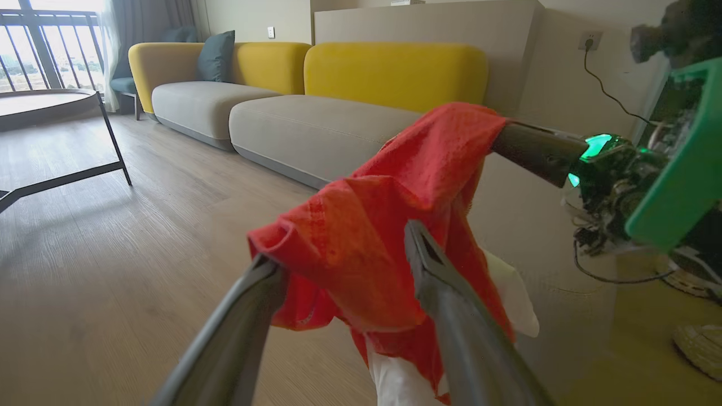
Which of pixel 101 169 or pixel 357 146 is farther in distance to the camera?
pixel 101 169

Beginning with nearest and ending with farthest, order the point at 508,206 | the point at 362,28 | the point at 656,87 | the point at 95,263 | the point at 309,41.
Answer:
the point at 508,206 < the point at 95,263 < the point at 656,87 < the point at 362,28 < the point at 309,41

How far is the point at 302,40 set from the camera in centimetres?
207.1

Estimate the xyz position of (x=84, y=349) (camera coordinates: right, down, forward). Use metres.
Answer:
(-0.633, 0.358, 0.604)

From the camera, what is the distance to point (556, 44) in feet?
4.345

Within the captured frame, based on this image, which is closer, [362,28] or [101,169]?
[101,169]

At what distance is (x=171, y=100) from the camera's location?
1.897 metres

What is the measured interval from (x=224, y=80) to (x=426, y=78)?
66.01 inches

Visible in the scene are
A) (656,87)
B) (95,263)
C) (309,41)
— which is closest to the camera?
(95,263)

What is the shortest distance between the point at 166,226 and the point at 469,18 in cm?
163.7

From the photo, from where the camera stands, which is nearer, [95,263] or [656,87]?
[95,263]

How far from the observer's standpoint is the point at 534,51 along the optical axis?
1388mm

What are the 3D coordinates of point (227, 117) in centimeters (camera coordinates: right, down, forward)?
(-77.3, -45.8, 161.5)

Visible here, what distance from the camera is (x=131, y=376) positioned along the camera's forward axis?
22.09 inches

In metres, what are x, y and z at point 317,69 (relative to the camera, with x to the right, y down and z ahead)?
(-0.254, -0.779, 1.704)

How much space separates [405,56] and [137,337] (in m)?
1.443

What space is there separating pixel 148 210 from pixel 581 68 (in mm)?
2063

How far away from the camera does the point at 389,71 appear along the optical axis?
1409 millimetres

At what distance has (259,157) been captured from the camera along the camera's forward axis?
1463 millimetres

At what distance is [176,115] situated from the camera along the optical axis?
1.908 meters

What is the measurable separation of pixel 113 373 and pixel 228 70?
217.9 cm

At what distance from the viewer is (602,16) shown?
1.185 metres

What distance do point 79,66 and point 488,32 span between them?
11.276ft
